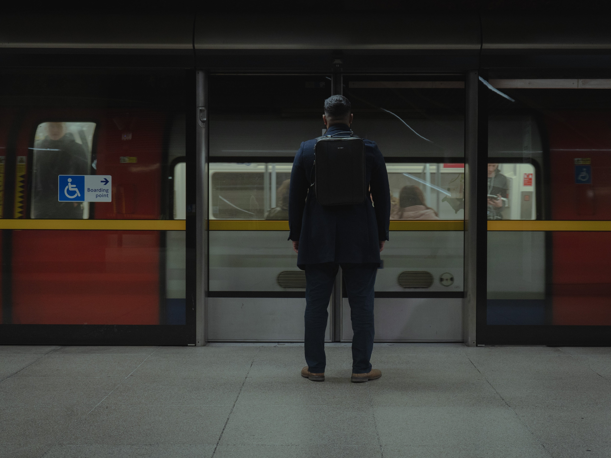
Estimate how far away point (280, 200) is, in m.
4.496
